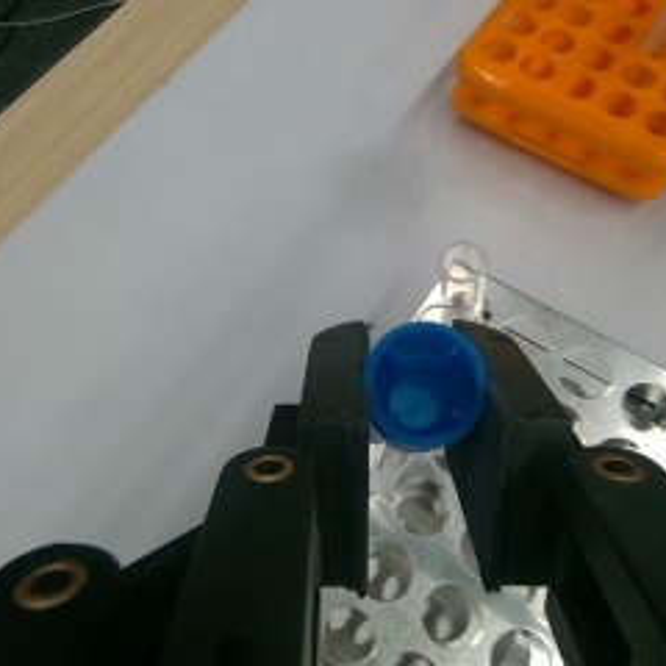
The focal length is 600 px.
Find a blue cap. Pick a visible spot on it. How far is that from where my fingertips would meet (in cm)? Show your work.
Where the fingertips would meet: pixel (407, 367), depth ≈ 11.2 cm
Blue cap: pixel (423, 370), depth ≈ 9.1 cm
Ahead = object depth - fingertip depth = 9.1 - 11.2 = -2.1 cm
Right of the fingertips ≈ 0.0 cm
Down from the fingertips ≈ -0.1 cm
Straight-line distance = √(ahead² + right² + down²) = √((-2.1)² + 0.0² + (-0.1)²) = 2.1 cm
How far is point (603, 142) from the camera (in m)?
0.289
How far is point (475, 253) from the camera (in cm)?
18.9
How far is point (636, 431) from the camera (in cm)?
20.1
